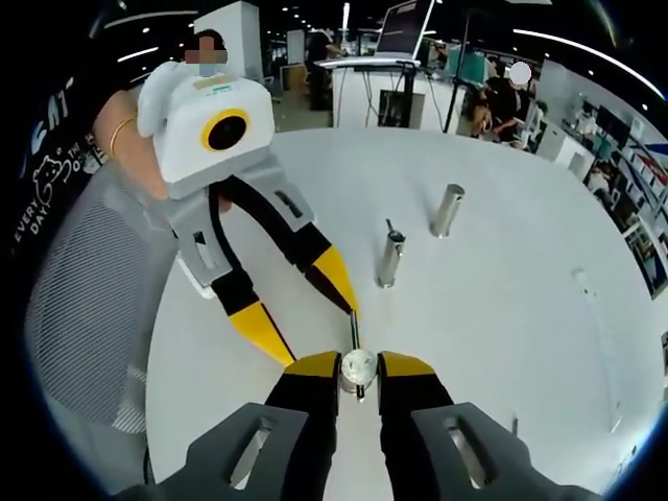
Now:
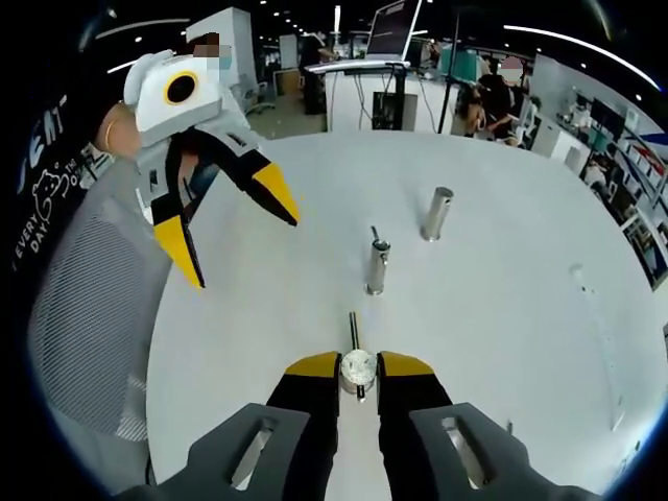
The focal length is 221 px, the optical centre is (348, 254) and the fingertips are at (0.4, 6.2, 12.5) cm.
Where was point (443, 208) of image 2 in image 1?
[454, 205]
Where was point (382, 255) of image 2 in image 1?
[397, 246]
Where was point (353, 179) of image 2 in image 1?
[362, 174]
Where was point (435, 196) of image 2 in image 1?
[447, 193]
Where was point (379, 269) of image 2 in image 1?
[392, 262]
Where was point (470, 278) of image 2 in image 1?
[478, 275]
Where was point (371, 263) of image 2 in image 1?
[384, 256]
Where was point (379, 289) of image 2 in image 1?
[390, 282]
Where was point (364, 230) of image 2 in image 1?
[374, 225]
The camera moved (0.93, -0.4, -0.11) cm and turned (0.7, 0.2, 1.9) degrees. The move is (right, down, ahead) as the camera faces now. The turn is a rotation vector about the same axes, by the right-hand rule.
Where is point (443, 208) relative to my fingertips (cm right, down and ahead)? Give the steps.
In image 1: (454, 205)
Lens distortion: small
With the camera's turn undone = (454, 205) rotated by (-0.7, -0.2, -1.9) degrees = (451, 204)
Disparity in x = 451 - 443 = 8 px, too small to triangulate
Depth: about 20.8 cm
Right of the camera: about 9.7 cm
Down from the camera: about -4.7 cm
Offset = (right, down, depth) - fingertips = (9.7, -4.7, 20.8) - (0.4, 6.2, 12.5) = (9.3, -10.9, 8.3) cm
Is that point where the fingertips would close? no
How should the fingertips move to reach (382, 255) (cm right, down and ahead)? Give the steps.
In image 1: (397, 246)
Lens distortion: small
With the camera's turn undone = (397, 246) rotated by (-0.7, -0.2, -1.9) degrees = (396, 247)
Disparity in x = 396 - 382 = 14 px
Pixels from centre = 396 - 348 = 48 px
Depth = (focal length * move right - pixels from centre * move ahead) / disparity = (221 * 0.93 - 48 * (-0.11)) / 14 = (205.53 - (-5.28)) / 14 = 210.81 / 14 = 15.1 cm
Right of the camera = (x - centre x) * depth / focal length = (382 - 348) * 15.1 / 221 = 2.3 cm
Down from the camera = (y - centre y) * depth / focal length = (255 - 254) * 15.1 / 221 = 0.1 cm
Offset = (right, down, depth) - fingertips = (2.3, 0.1, 15.1) - (0.4, 6.2, 12.5) = (1.9, -6.1, 2.6) cm
Is that point where the fingertips would close? no
